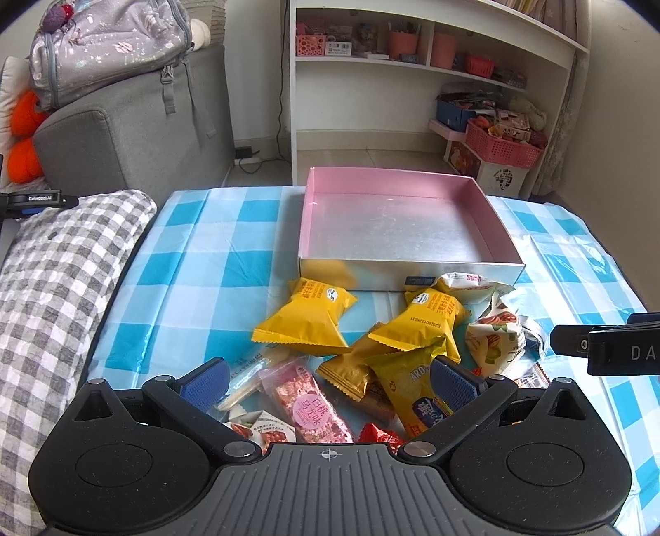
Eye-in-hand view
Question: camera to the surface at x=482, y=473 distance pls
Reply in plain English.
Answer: The distance from the camera to the surface at x=482, y=473 is 48 mm.

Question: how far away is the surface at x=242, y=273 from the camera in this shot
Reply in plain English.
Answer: The surface at x=242, y=273 is at a depth of 344 mm.

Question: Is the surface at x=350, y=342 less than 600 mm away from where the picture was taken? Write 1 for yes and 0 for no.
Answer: 1

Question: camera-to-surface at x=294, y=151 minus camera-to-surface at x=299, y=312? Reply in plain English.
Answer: With the surface at x=299, y=312 set to zero depth, the surface at x=294, y=151 sits at 659 mm.

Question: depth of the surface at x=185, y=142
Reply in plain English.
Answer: The z-distance from the camera to the surface at x=185, y=142 is 604 mm.

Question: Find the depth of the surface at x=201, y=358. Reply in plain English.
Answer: The z-distance from the camera to the surface at x=201, y=358 is 270 mm.

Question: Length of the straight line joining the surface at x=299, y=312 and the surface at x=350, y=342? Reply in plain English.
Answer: The surface at x=299, y=312 and the surface at x=350, y=342 sit about 78 mm from each other.

